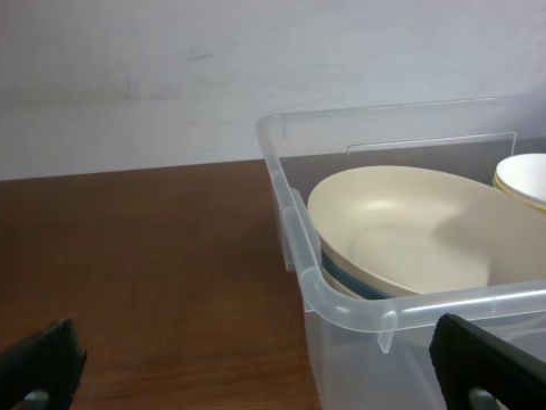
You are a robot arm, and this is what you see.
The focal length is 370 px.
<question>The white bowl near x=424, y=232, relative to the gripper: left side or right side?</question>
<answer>Right</answer>
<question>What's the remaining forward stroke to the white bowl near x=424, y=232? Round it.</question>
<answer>About 25 cm</answer>
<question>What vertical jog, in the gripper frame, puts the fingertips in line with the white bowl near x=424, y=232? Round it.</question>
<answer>Down 11 cm</answer>
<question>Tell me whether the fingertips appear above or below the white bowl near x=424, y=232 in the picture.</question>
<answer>Below</answer>
